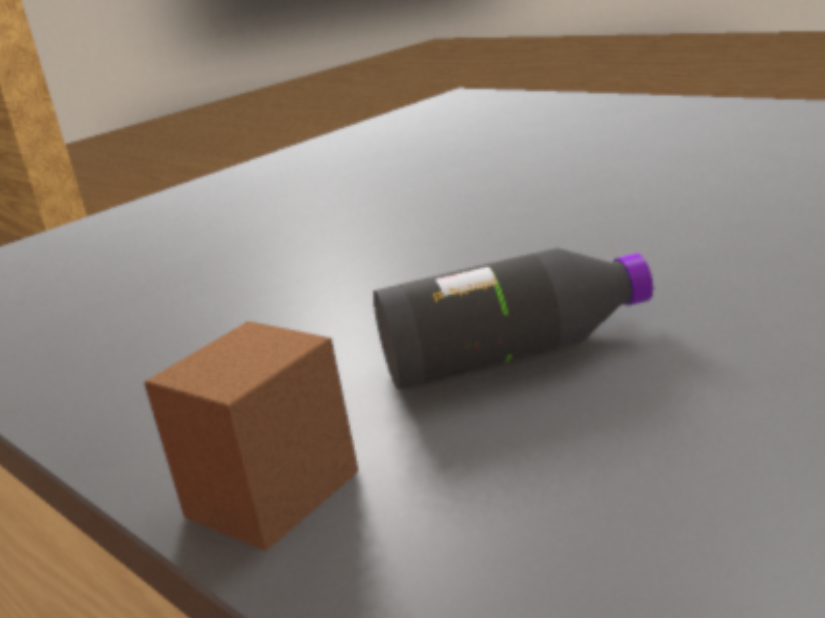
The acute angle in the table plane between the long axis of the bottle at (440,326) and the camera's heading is 80 deg.
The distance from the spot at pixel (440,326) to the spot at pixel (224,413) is 15.0 centimetres.
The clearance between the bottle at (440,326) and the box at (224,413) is 5.9 centimetres.
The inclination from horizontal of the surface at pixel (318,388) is 90 deg.
